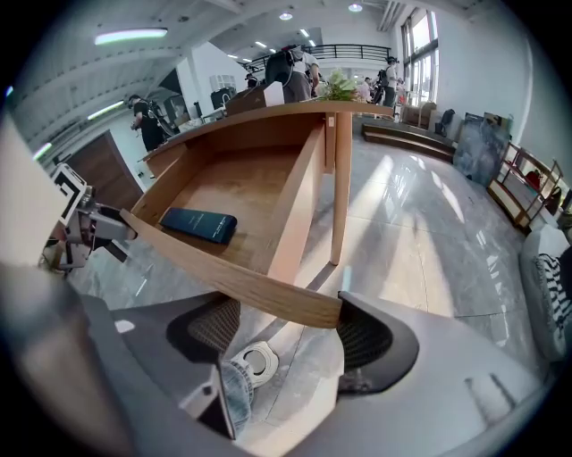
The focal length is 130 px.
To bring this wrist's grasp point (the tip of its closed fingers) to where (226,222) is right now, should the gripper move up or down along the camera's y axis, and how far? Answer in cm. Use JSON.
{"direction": "up", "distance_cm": 5.6}

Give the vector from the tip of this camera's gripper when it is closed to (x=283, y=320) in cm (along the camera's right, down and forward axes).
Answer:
(-0.7, 22.6, 23.8)

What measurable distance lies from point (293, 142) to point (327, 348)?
52.7 cm

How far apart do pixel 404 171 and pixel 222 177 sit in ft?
4.330

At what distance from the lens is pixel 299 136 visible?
25.7cm

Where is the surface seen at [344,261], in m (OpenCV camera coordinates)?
(0.199, 0.127, 0.449)

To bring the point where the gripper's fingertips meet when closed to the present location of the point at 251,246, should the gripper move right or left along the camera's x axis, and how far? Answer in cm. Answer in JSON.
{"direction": "left", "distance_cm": 3.8}

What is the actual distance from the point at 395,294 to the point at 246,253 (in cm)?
47.1

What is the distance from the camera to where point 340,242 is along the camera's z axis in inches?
15.27

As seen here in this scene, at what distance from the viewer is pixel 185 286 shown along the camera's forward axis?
1.447ft

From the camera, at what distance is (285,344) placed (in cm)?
29.7

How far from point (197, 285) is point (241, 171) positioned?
0.468 meters

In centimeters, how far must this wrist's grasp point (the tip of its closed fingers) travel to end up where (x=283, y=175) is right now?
18.4

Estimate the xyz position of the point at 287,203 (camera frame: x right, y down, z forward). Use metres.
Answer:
(-0.001, -0.018, 0.107)

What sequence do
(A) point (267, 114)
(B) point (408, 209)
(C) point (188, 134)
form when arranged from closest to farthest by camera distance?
(A) point (267, 114)
(C) point (188, 134)
(B) point (408, 209)

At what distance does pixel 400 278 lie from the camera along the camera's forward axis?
1.200 ft

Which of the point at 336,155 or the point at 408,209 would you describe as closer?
the point at 336,155

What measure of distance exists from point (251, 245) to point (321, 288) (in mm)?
327

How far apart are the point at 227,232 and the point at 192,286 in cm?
47.0

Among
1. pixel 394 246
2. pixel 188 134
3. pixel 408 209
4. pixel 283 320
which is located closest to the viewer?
pixel 188 134

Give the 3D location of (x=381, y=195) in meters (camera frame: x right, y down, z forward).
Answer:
(0.535, -0.170, 0.679)

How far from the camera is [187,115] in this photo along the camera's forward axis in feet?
8.635

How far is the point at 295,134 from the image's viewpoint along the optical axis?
25.7cm

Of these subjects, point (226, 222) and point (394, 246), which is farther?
point (394, 246)

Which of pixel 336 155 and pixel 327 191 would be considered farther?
pixel 327 191

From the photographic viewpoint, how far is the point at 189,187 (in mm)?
280

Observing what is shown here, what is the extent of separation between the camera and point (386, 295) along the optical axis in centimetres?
34.0
